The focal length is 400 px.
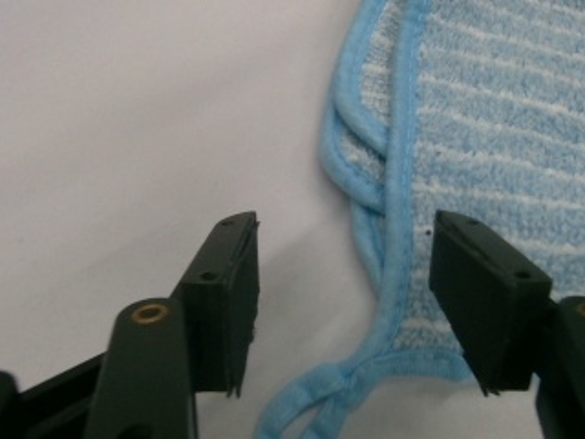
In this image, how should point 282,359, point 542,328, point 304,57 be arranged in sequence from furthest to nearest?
point 304,57, point 282,359, point 542,328

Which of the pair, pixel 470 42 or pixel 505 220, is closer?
pixel 505 220

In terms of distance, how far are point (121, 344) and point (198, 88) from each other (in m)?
0.122

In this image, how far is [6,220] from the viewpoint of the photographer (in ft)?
0.437

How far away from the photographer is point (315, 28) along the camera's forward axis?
17.5 cm

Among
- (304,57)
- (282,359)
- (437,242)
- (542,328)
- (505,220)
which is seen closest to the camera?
(542,328)

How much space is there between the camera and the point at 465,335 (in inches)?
3.27

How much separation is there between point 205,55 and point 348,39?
60 millimetres

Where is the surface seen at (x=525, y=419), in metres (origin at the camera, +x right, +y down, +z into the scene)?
(0.070, 0.060, 0.116)

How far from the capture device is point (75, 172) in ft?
0.463

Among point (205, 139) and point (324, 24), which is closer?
point (205, 139)

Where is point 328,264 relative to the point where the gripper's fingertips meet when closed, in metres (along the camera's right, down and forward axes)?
(-0.001, 0.007, 0.020)

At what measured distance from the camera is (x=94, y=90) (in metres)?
0.155

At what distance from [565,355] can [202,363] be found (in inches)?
2.40

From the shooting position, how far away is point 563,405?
6.1 cm

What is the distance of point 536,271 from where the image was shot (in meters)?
0.070

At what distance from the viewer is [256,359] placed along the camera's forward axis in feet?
0.394

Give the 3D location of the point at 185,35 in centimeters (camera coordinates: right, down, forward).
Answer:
(-4.5, -7.8, 16.9)

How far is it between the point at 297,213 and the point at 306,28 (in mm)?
89

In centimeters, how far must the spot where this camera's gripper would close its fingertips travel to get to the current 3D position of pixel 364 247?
2.5

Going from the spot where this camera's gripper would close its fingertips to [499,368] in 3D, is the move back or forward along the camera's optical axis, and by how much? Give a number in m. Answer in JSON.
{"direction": "back", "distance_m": 0.041}

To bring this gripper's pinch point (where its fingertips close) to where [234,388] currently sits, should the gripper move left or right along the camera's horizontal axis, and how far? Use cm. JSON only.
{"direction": "left", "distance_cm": 2.4}

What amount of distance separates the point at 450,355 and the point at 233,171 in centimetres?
9.5

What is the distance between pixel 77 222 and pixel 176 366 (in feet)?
0.322

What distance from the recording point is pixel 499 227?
13.8cm

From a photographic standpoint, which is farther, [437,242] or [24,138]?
[24,138]

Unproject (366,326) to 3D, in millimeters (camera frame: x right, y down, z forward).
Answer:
(24, 34, 126)
